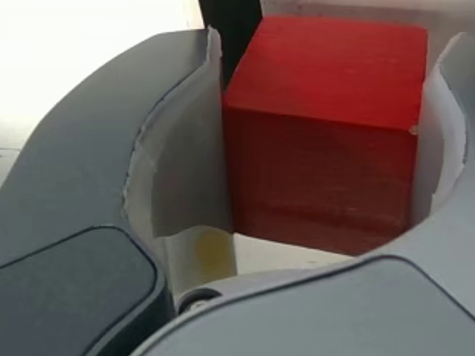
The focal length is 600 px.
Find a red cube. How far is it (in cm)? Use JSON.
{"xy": [324, 90], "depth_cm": 12.2}
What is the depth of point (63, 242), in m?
0.075
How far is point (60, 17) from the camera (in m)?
0.189
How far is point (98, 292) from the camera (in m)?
0.068
